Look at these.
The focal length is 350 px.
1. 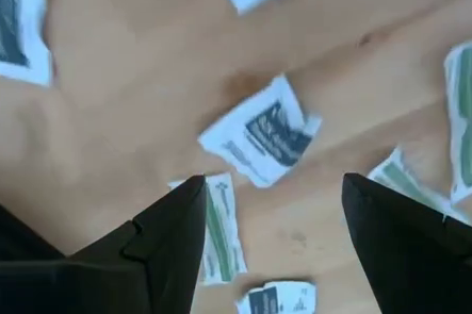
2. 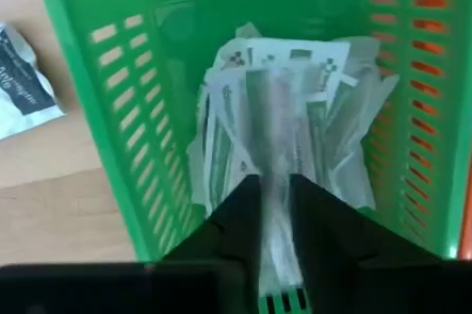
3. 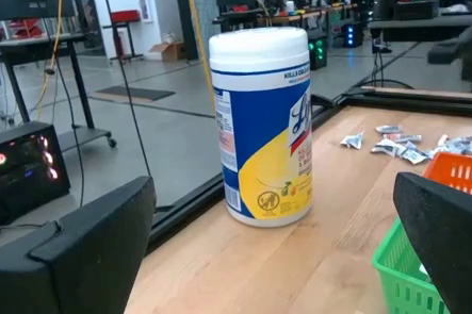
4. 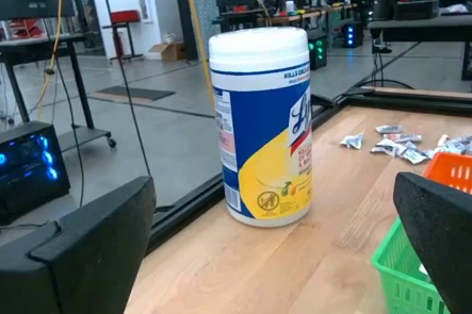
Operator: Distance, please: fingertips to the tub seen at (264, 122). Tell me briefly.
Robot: About 0.221 m from the tub seen at (264, 122).
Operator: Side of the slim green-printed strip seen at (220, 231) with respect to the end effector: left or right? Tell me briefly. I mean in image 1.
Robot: I'm going with left.
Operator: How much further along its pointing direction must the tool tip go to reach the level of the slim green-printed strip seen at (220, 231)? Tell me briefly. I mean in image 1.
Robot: Looks like 0.074 m.
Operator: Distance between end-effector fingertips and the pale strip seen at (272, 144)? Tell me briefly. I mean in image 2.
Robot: 0.013 m in a straight line.
